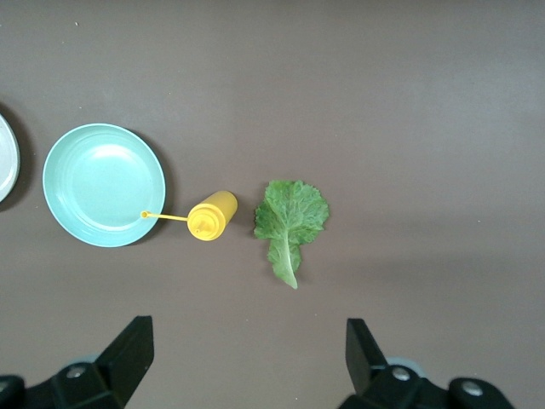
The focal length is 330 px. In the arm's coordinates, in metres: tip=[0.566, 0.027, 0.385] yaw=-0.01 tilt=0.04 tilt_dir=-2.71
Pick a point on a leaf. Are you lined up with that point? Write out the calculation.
Leaf: pixel (292, 213)
Going straight down, the gripper lands at: (274, 212)
Error right in the image ≈ 0.030 m
Error up in the image ≈ -0.002 m
Image right, in the arm's axes = (cos(yaw), sin(yaw)) = (cos(-0.01), sin(-0.01)) = (1.000, -0.010)
Image up, in the arm's axes = (-sin(yaw), cos(yaw)) = (0.010, 1.000)
Move = error right * image right + error up * image up = 0.030 * (1.000, -0.010) + (-0.002) * (0.010, 1.000) = (0.030, -0.002) m
Target = tip + move = (0.566, 0.027) + (0.030, -0.002) = (0.596, 0.025) m
Length of the move = sqrt(0.030^2 + (-0.002)^2) = 0.030 m
Lined up (within 0.02 m)? 0.030 >= 0.02, so no
